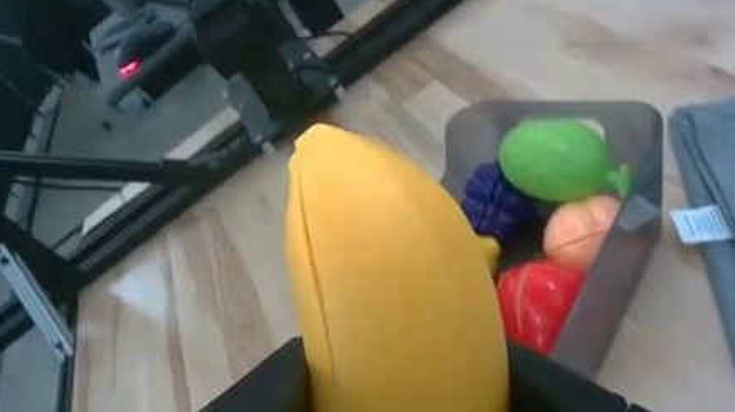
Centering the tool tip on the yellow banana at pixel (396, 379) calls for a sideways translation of 0.3 cm to the left.
